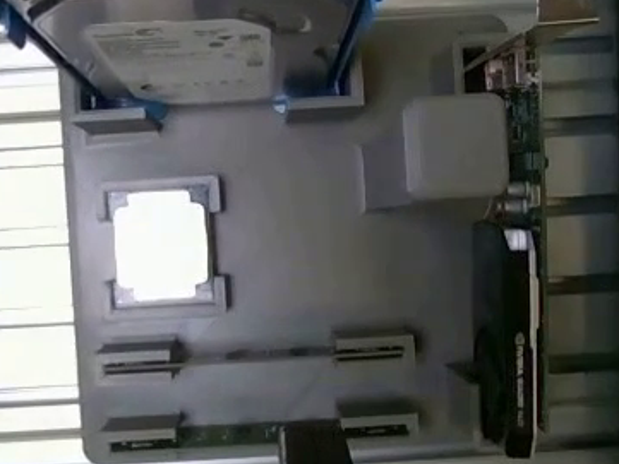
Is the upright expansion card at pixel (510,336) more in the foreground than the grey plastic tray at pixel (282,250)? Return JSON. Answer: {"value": true}
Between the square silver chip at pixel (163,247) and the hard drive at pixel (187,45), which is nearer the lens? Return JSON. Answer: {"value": "hard drive"}
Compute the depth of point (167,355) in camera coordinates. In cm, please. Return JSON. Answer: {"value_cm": 29.9}
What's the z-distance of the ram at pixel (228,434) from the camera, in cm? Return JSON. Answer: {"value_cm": 32.1}
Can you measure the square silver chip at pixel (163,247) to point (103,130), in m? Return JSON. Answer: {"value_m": 0.061}
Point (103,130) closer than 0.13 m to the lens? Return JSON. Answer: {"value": false}
